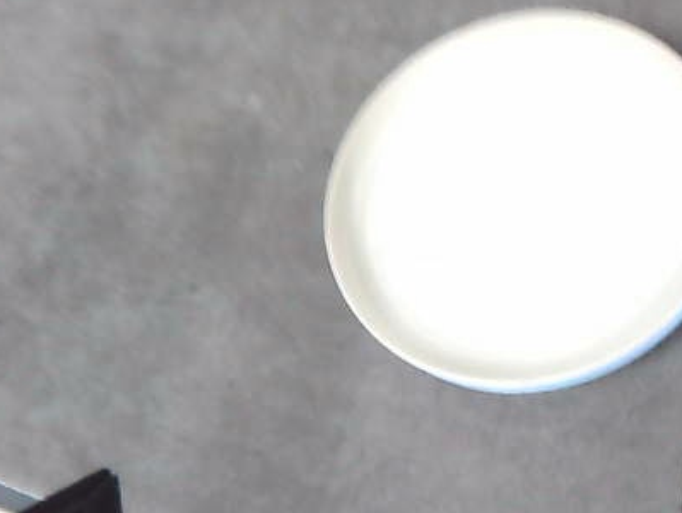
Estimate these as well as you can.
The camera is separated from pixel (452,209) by 0.42 m.
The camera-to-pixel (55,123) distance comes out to 0.62 m.
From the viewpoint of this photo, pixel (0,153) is 0.64 m away.
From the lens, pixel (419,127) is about 0.44 m away.
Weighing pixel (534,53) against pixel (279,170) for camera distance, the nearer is pixel (534,53).
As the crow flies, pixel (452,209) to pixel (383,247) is 0.04 m.
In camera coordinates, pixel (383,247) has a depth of 0.42 m.
